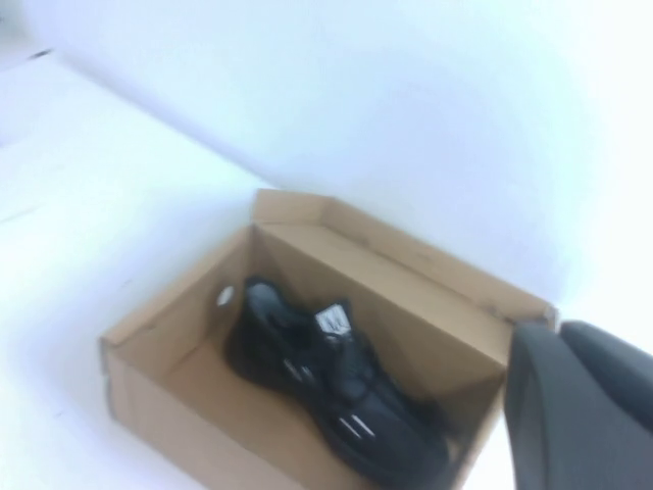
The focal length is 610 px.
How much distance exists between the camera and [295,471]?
58.6 cm

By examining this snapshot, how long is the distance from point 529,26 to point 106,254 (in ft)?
1.822

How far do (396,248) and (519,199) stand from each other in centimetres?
17.7

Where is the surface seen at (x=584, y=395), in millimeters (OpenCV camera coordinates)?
(37, 20, 87)

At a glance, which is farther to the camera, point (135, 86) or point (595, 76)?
point (135, 86)

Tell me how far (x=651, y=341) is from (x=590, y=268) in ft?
0.341

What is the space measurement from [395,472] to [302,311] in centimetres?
17.9

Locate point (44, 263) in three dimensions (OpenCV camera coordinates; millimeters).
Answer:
(-337, 15, 764)

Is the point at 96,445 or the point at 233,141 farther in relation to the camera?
the point at 233,141

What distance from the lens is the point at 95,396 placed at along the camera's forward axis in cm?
63.2

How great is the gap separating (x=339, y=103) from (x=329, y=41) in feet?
0.254

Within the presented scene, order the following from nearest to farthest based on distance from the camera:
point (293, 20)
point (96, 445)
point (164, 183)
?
point (96, 445) → point (293, 20) → point (164, 183)

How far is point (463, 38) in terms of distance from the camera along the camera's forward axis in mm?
622

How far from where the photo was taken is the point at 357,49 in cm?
70.6

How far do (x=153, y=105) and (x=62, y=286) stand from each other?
0.401 metres

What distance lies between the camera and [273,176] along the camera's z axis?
931 millimetres

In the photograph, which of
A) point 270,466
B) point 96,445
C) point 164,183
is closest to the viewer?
point 270,466

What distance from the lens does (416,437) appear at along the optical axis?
1.882 ft

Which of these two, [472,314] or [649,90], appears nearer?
[649,90]

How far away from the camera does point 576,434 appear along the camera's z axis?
0.252 ft

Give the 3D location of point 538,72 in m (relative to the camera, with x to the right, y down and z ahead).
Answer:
(0.213, -0.173, 0.597)

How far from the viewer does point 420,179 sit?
75.8cm

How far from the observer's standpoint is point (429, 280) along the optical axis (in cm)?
77.8
